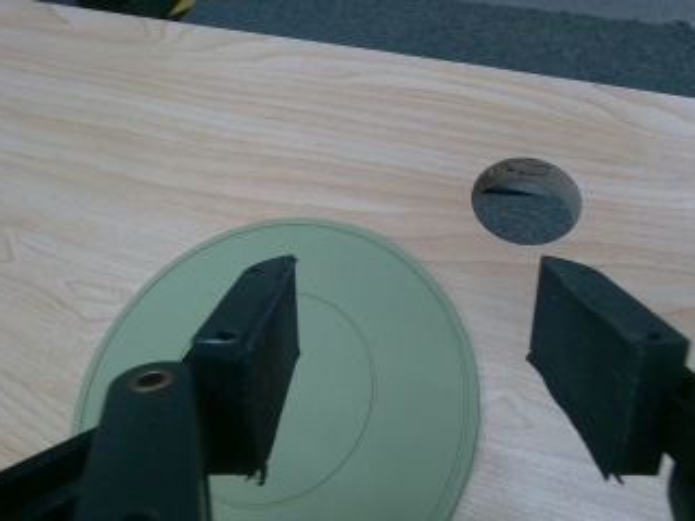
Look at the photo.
Tell me if the surface at <398, 155> is beyond 0.15 metres from the camera. (yes/no)

Yes

Could you estimate how far the surface at <441, 361> is from the camera?

0.186 metres

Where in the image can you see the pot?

Not in the image

